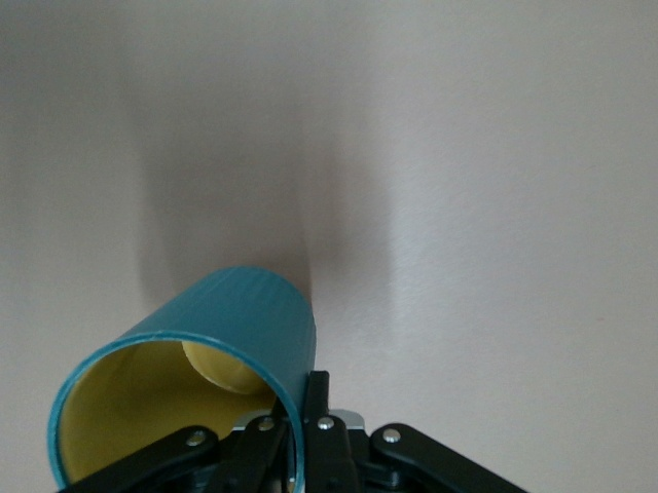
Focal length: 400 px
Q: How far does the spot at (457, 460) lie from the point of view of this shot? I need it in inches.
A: 3.9in
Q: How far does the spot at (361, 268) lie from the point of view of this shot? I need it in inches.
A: 8.6in
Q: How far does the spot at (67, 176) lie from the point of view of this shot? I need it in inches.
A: 8.3in
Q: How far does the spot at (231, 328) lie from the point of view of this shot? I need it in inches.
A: 5.0in
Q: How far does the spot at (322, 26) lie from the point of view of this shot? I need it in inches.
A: 7.8in
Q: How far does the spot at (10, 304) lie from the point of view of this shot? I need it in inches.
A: 8.7in
